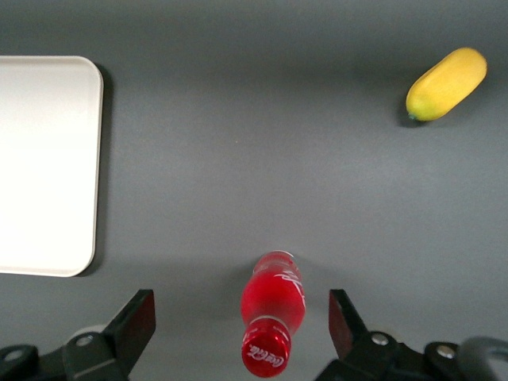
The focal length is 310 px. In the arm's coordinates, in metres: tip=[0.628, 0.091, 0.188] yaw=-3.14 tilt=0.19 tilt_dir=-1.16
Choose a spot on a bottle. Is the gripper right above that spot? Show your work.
Bottle: pixel (273, 310)
Where the gripper would land: (263, 244)
Gap right in the picture ≈ 0.016 m
Gap up in the picture ≈ -0.023 m
Picture right, in the arm's axes = (cos(yaw), sin(yaw)) = (cos(-3.14), sin(-3.14)) = (-1.000, -0.002)
Picture up, in the arm's axes = (-sin(yaw), cos(yaw)) = (0.002, -1.000)
Move = gap right × picture right + gap up × picture up = 0.016 × (-1.000, -0.002) + (-0.023) × (0.002, -1.000) = (-0.016, 0.023) m
New position = tip + move = (0.628, 0.091) + (-0.016, 0.023) = (0.612, 0.114) m
Distance to move = √((-0.016)² + 0.023²) = 0.028 m
Lined up (within 0.02 m)? 0.028 ≥ 0.02, so no
